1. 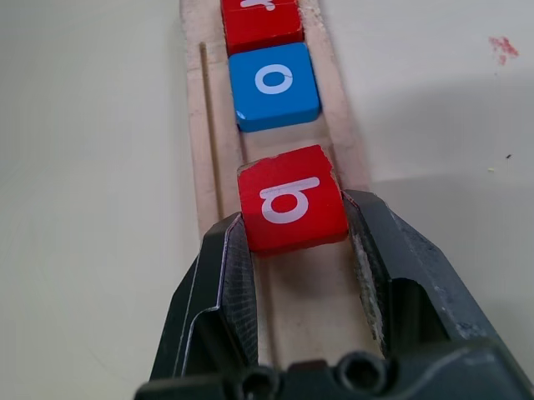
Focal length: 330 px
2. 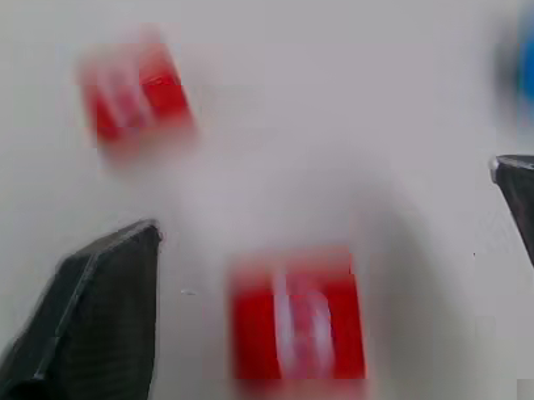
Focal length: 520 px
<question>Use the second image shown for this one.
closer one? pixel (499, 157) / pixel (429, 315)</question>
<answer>pixel (499, 157)</answer>
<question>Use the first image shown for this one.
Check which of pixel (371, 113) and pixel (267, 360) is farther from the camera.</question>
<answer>pixel (371, 113)</answer>
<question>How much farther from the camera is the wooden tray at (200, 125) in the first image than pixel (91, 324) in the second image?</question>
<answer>0.053 m</answer>
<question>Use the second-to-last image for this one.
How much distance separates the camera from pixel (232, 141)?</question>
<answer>0.122 m</answer>
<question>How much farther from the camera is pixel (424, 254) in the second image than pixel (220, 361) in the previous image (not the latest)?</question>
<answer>0.061 m</answer>
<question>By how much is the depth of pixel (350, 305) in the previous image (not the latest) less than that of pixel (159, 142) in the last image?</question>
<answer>0.044 m</answer>
